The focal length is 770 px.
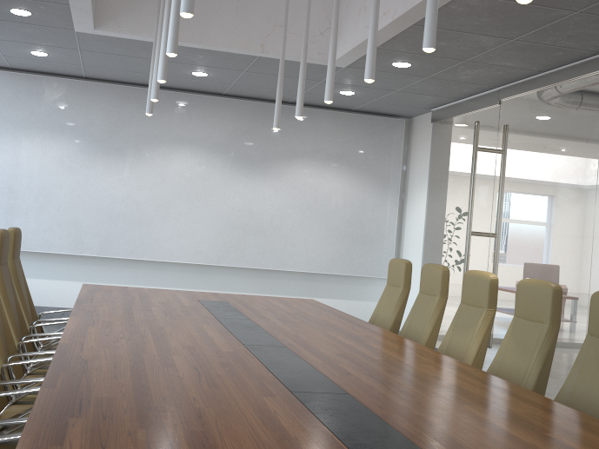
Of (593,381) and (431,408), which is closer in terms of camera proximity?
(431,408)

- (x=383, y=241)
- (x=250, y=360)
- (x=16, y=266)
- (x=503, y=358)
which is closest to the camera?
(x=250, y=360)

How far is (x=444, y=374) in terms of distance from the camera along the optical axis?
410 centimetres

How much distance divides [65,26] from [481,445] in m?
6.70

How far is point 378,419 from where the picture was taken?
2953 mm

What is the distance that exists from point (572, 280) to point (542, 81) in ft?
7.28

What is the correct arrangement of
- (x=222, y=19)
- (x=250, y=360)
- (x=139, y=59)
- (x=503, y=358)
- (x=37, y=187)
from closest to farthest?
(x=250, y=360) < (x=503, y=358) < (x=222, y=19) < (x=139, y=59) < (x=37, y=187)

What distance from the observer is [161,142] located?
36.3 feet

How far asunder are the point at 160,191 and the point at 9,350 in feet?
20.0

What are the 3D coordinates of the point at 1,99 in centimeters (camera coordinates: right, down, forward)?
(-413, -173, 1053)

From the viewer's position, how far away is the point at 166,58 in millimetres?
5825

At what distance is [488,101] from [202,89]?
4048 mm

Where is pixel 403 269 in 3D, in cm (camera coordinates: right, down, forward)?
(95, 41, 709)

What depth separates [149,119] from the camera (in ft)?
36.1

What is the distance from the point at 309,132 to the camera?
1159 centimetres

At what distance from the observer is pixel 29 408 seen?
3974mm

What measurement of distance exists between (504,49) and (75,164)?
6180 mm

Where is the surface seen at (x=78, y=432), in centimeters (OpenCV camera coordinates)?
(-69, 65, 241)

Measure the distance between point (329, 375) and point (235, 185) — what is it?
7747 mm

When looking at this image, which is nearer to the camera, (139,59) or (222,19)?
(222,19)

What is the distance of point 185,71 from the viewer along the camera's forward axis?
9845 millimetres

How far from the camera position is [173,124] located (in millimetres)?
11101
